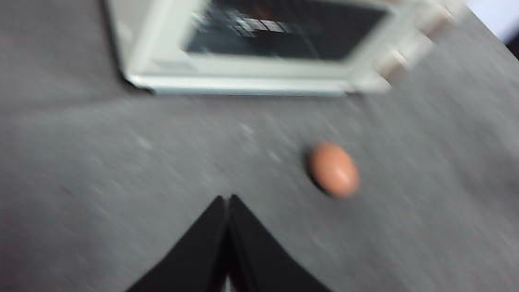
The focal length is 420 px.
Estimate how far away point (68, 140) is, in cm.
37.9
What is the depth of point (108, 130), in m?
0.403
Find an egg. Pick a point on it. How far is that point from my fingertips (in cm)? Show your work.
Where the fingertips would meet: at (231, 206), depth ~ 12.3 cm
Egg: at (334, 169), depth ~ 45.7 cm
Ahead = object depth - fingertip depth = 45.7 - 12.3 = 33.4 cm
Right of the fingertips ~ 11.4 cm
Down from the fingertips ~ 4.0 cm
Total distance = sqrt(ahead**2 + right**2 + down**2) = sqrt(33.4**2 + 11.4**2 + 4.0**2) = 35.5 cm
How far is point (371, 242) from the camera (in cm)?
44.5
